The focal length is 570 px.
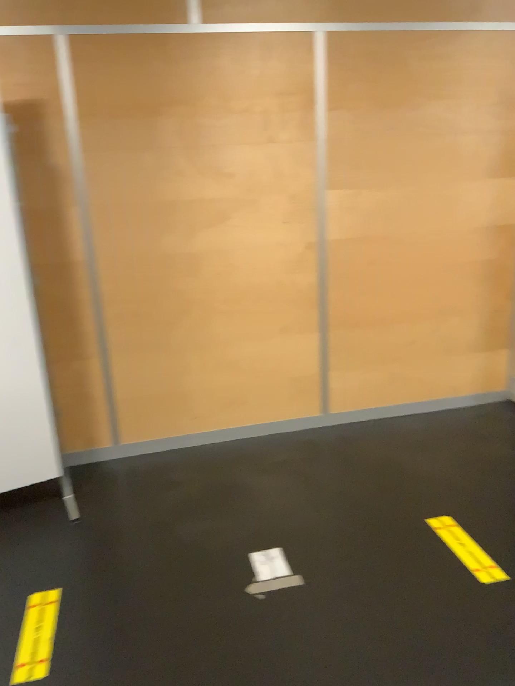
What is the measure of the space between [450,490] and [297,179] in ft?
5.46

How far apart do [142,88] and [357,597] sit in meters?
2.31

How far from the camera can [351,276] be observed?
310 cm

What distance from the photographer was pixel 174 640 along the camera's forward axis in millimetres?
1846

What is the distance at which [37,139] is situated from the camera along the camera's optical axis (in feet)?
8.23

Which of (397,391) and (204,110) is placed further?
(397,391)

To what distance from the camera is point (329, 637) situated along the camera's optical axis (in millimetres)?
1820

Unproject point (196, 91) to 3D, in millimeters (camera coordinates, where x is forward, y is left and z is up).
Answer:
(2666, 282, 1140)

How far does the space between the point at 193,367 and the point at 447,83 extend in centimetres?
195

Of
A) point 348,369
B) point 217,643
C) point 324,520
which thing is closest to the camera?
point 217,643

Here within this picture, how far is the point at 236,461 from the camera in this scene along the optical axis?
2984mm

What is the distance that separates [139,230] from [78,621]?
171 cm

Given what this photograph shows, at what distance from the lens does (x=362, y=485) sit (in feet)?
8.81

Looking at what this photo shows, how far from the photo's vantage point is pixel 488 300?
126 inches

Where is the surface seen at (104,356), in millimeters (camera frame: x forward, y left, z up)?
(2930, 777, -107)

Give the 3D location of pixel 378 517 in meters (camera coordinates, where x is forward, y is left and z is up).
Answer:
(2.43, -0.52, -0.77)

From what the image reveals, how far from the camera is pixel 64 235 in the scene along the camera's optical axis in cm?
250

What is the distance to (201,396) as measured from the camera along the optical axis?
3.10m

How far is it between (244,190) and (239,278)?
0.44m

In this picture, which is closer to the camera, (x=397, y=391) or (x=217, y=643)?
(x=217, y=643)

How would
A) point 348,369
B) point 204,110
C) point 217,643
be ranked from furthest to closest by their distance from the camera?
point 348,369 > point 204,110 > point 217,643

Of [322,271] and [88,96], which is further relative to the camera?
[322,271]

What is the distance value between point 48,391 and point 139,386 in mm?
535
